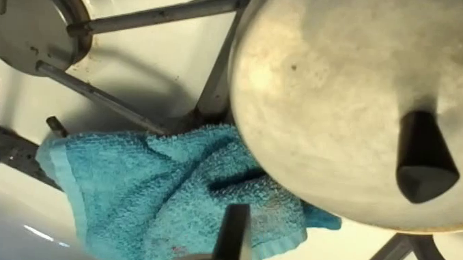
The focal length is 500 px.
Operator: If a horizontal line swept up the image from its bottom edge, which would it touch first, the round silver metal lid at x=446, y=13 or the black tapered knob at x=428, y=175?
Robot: the black tapered knob
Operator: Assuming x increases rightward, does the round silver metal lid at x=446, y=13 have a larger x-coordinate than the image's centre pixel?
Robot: yes
